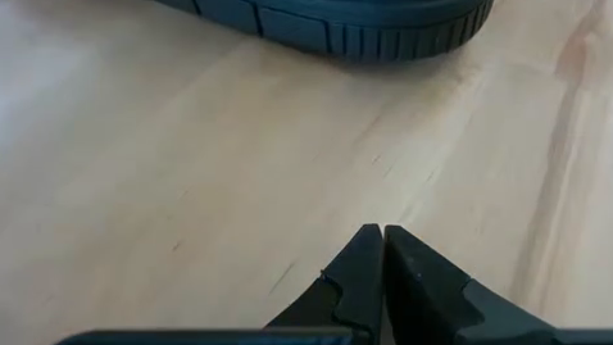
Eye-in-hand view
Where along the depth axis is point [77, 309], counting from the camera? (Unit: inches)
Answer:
4.0 in
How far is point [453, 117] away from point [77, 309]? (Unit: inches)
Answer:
4.7 in
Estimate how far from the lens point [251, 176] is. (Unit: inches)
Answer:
4.8 in
